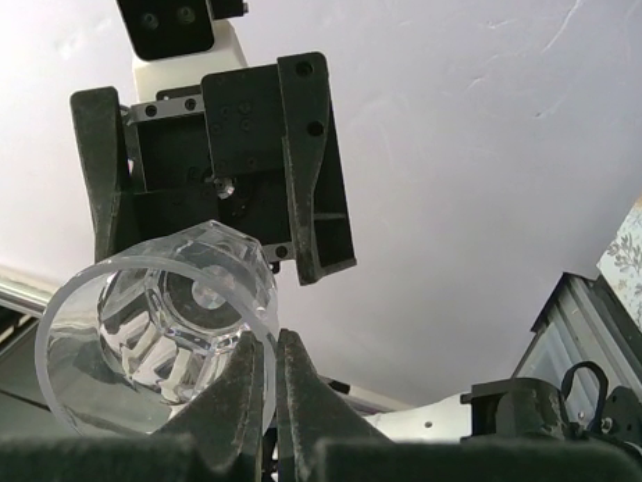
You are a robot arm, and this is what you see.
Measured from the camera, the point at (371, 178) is 70.9 centimeters away.
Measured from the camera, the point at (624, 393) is 51.8 centimeters away.
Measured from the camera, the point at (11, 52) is 70.7 centimeters away.
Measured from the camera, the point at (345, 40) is 64.5 centimeters away.
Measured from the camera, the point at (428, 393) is 83.7 centimeters away.
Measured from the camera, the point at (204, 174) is 27.1 centimeters away.
